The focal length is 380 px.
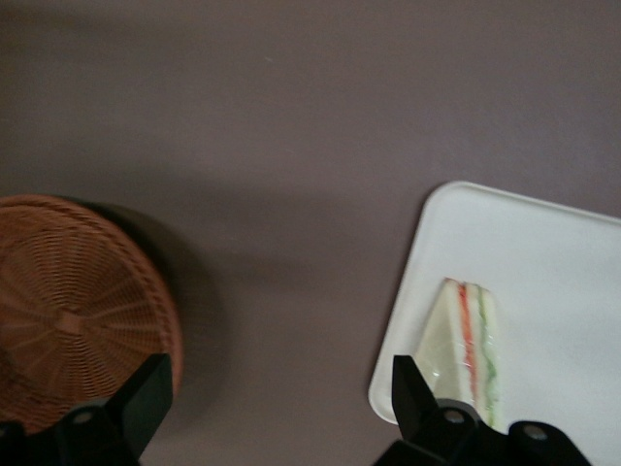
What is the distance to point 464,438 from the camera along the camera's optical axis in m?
0.094

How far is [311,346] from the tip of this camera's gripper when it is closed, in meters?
0.260

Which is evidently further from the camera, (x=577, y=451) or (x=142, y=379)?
(x=142, y=379)

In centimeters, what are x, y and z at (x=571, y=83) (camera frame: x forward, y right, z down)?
(33.9, 23.4, -14.0)

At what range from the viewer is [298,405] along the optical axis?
429 mm

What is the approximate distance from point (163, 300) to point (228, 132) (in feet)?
0.586

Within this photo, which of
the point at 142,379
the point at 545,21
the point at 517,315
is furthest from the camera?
the point at 517,315

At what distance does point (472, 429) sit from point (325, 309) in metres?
0.309

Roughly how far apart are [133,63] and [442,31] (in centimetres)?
30.7

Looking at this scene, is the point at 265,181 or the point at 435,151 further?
the point at 265,181

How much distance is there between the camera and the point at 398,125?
36.3 centimetres

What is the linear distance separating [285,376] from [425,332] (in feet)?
0.533

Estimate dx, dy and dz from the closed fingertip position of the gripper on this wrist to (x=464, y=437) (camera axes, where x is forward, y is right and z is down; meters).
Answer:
(-0.069, 0.050, -0.002)

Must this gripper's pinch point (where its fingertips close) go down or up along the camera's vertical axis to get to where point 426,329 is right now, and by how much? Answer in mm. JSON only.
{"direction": "down", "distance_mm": 43}

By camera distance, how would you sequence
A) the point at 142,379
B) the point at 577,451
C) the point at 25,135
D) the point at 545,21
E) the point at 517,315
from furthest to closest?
the point at 25,135 > the point at 517,315 > the point at 545,21 > the point at 142,379 > the point at 577,451

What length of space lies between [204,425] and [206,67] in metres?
0.403

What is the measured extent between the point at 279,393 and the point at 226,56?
0.365m

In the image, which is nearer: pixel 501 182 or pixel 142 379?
pixel 142 379

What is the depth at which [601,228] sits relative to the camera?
0.356 metres

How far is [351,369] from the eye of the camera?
414mm

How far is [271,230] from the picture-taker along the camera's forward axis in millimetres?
396

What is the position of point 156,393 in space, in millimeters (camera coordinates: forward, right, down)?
(133, -56, 55)

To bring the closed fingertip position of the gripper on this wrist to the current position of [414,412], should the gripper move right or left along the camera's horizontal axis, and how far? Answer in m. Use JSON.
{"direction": "right", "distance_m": 0.043}

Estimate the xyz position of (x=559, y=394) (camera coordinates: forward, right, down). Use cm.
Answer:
(39.0, 25.7, 16.3)

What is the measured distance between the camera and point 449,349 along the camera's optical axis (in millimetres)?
351

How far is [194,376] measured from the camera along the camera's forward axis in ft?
1.437

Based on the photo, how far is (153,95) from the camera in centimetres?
38.6
